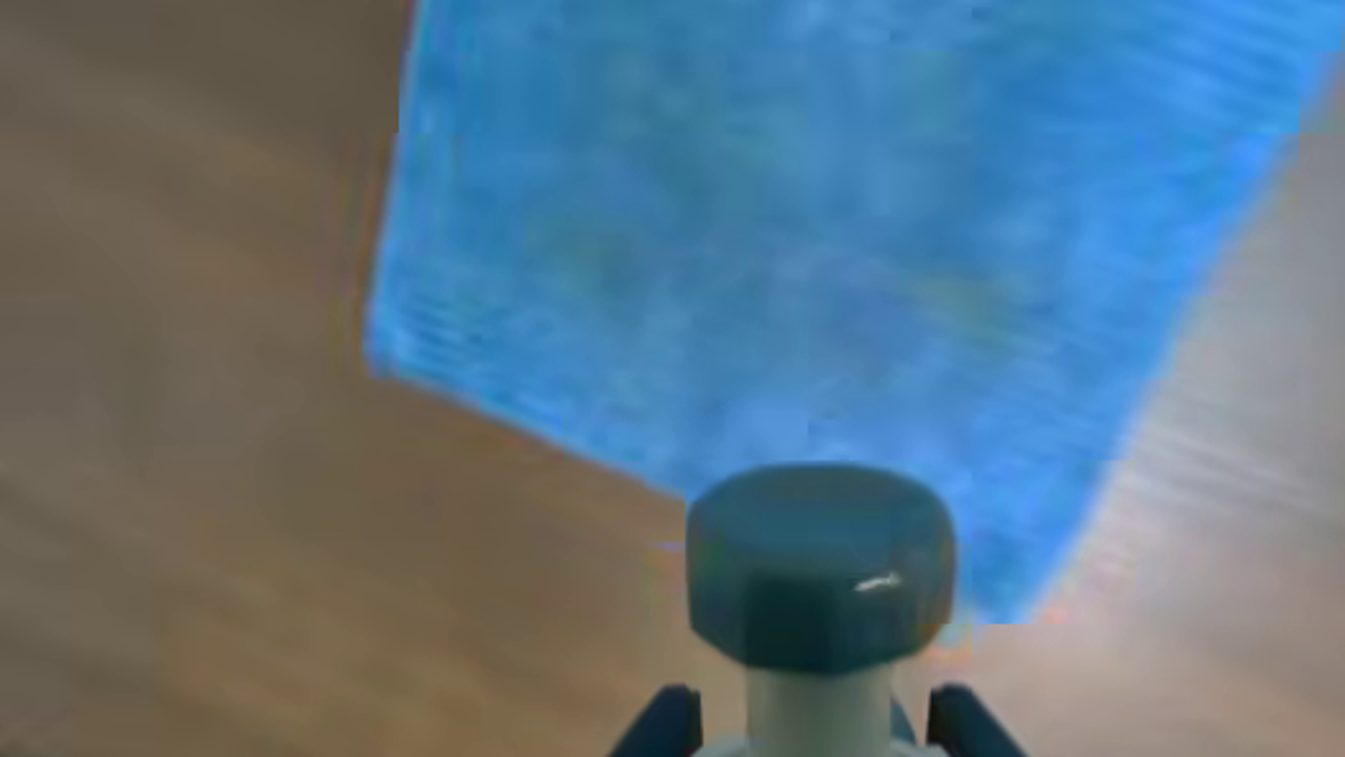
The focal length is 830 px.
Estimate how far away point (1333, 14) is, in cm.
26.5
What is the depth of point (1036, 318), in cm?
30.4
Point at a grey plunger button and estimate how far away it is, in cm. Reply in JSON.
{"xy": [822, 563], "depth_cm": 6.9}
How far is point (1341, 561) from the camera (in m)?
0.32
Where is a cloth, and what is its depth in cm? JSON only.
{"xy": [860, 251], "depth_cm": 30.5}
